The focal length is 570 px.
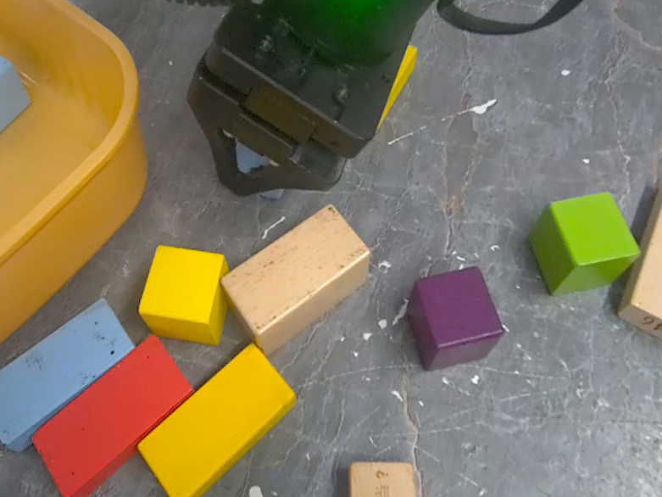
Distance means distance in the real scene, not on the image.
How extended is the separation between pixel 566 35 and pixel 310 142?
21.2 cm

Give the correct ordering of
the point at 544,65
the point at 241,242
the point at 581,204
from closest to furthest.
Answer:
1. the point at 581,204
2. the point at 241,242
3. the point at 544,65

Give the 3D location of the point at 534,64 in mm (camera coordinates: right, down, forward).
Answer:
(118, -101, 333)

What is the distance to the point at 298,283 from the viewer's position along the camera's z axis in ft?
0.783

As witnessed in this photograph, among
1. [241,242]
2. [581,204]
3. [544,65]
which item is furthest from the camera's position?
[544,65]

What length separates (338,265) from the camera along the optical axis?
24.3 centimetres

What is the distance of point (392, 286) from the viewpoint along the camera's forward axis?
0.272 m

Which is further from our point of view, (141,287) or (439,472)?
(141,287)

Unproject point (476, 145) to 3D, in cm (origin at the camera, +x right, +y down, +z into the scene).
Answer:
(7.7, -5.2, 30.7)

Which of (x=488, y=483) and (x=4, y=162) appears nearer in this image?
(x=488, y=483)

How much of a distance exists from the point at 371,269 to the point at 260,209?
0.207 ft

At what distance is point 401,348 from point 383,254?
0.044 metres

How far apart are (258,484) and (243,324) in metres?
0.060

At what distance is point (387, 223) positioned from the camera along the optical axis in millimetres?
286

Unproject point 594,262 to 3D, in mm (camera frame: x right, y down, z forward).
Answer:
(110, 5, 247)

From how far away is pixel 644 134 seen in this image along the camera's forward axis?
12.31 inches

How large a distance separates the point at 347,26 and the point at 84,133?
18.1 centimetres

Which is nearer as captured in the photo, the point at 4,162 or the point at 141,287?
the point at 141,287

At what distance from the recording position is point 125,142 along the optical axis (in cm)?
23.6

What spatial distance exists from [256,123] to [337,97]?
3.2 centimetres

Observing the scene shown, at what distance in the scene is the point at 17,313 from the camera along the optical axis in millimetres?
240

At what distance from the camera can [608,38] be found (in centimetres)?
34.2

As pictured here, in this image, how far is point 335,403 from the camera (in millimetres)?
249
